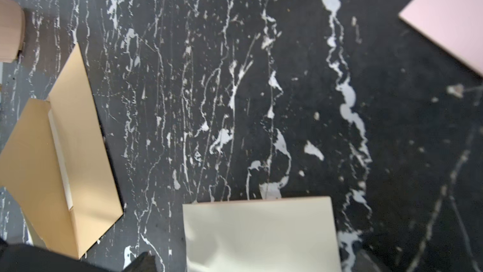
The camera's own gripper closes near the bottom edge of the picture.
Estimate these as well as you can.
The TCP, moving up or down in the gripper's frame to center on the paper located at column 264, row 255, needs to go 2.1 centimeters down.
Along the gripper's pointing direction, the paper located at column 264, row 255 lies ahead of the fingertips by 1.8 centimeters.
